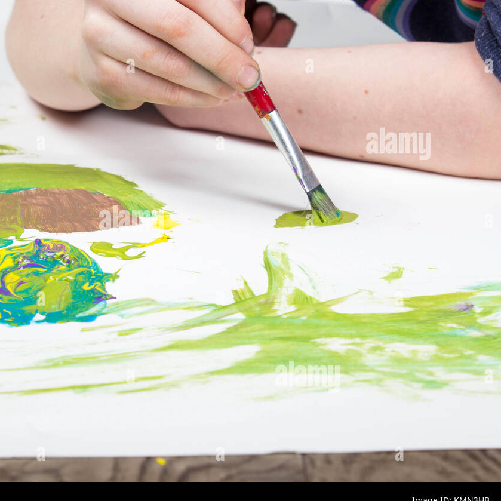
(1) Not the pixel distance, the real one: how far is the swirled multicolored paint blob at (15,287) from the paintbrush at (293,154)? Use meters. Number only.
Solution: 0.14
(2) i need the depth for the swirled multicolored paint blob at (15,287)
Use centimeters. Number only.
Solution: 39
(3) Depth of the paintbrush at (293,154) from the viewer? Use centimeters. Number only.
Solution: 45
